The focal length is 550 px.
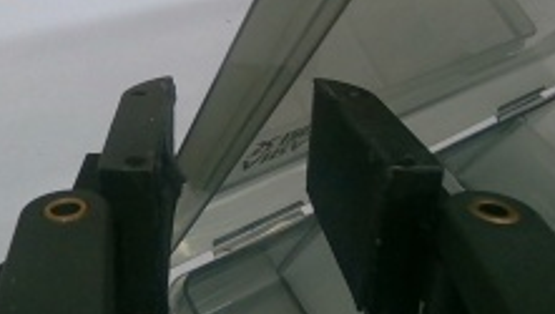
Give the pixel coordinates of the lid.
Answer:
[357, 6]

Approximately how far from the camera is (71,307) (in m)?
0.054

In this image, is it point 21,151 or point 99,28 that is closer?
point 21,151

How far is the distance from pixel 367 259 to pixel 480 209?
1.6 cm

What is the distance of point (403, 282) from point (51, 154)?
14.5 centimetres

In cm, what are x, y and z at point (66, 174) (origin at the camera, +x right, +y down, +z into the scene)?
(-7.4, 0.6, 18.4)

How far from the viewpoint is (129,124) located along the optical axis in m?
0.087

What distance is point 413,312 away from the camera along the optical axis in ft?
0.273

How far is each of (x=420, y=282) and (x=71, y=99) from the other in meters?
0.161

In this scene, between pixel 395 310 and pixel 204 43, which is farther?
pixel 204 43

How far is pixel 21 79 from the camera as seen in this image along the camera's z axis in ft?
0.650

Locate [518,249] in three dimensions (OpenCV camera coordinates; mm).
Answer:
(27, 10, 68)

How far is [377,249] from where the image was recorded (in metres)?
0.077

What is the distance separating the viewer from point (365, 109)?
8.7cm

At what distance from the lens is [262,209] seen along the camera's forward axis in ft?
0.526

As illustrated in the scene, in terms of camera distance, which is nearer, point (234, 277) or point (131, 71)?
point (234, 277)

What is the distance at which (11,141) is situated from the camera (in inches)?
7.18
